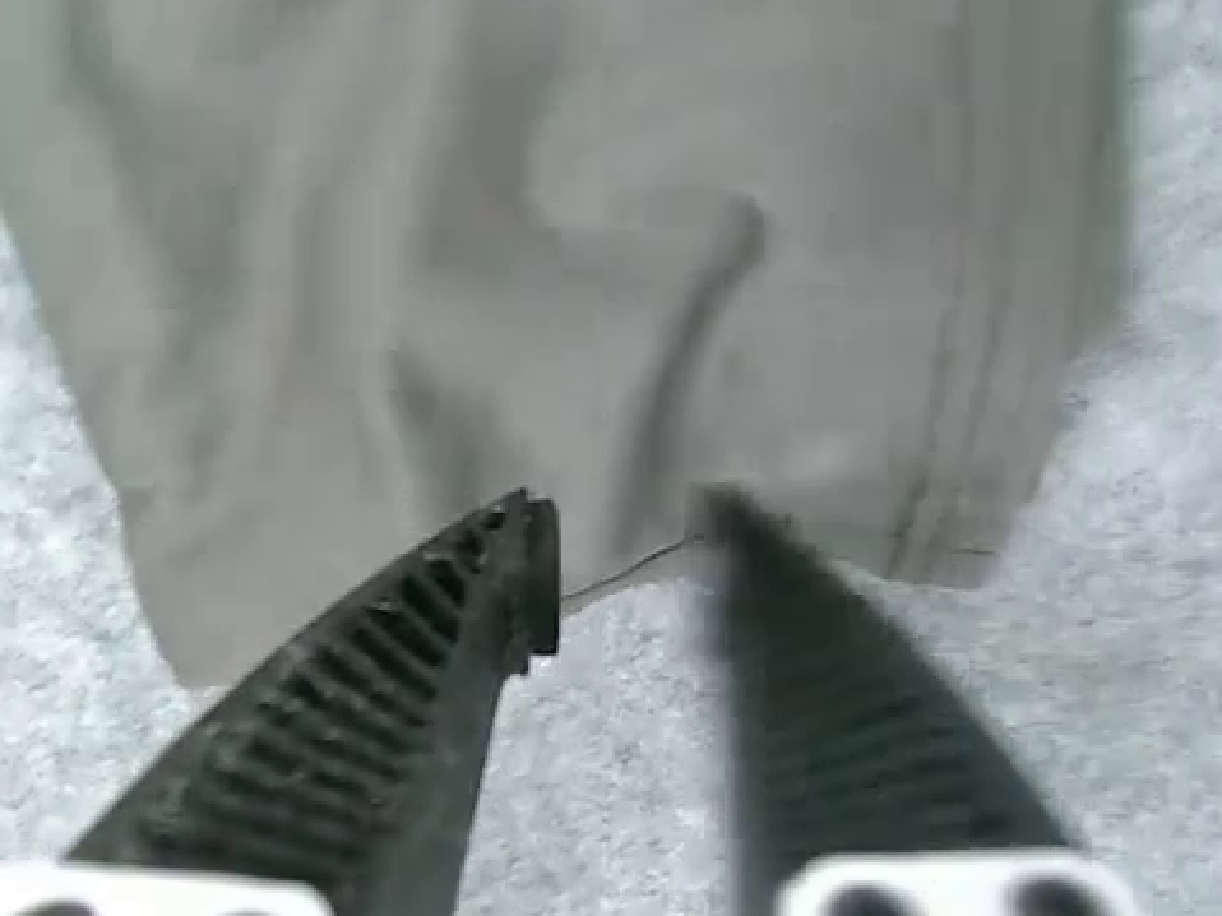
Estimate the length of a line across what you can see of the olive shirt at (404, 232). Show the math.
Actual size ≈ 19.2 cm
Endpoints: (14, 232), (1121, 232)
Apparent size = 1121 - 14 = 1107 px
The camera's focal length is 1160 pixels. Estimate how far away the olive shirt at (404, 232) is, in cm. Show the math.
Depth = focal length * actual size / apparent size = 1160 * 19.2 / 1107 = 20.1 cm
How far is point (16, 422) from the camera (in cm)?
21.2
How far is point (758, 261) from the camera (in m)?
0.205
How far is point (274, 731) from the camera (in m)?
0.095
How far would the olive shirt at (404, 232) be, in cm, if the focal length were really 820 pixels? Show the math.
Depth = focal length * actual size / apparent size = 820 * 19.2 / 1107 = 14.2 cm
